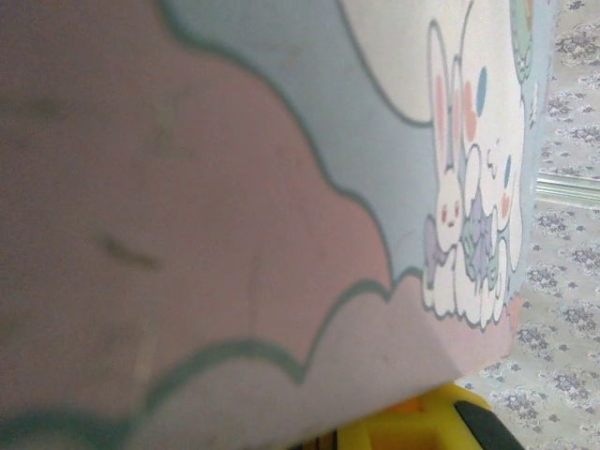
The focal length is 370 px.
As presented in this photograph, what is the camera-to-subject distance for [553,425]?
58.7cm

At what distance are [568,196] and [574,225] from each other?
59 millimetres

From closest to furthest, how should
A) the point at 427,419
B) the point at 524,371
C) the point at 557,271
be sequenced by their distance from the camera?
the point at 427,419, the point at 524,371, the point at 557,271

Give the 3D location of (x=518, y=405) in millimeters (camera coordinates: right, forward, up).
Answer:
(360, 611, -302)

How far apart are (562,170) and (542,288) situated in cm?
23.2

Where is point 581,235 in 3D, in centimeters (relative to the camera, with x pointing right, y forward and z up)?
(52.4, 68.7, -1.9)

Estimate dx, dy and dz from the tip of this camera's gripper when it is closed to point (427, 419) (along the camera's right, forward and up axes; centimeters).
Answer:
(1.8, -3.6, 0.5)

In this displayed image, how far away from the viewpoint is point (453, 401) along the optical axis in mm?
62

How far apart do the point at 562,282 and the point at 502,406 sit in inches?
9.84

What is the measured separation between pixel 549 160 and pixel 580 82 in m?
0.193

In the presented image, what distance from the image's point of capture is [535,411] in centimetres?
60.2

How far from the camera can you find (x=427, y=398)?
0.207 ft

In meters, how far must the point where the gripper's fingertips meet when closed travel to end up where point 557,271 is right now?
0.750

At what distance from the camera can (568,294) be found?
2.153ft

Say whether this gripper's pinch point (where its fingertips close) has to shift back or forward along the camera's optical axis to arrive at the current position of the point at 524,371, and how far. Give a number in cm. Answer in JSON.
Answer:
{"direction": "forward", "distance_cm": 53.6}

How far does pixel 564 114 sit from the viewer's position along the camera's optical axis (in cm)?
59.2

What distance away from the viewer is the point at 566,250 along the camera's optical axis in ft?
2.247

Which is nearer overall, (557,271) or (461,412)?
(461,412)

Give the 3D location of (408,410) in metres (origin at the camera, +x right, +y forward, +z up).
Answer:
(0.017, 0.060, -0.031)

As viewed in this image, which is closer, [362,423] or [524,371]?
[362,423]

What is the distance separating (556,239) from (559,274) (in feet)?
0.227

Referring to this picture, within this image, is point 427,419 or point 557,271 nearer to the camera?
point 427,419

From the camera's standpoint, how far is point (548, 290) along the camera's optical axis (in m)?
0.669

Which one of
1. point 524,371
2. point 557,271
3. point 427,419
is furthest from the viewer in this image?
point 557,271

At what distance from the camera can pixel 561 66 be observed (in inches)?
20.52

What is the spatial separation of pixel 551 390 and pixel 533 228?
0.970 feet
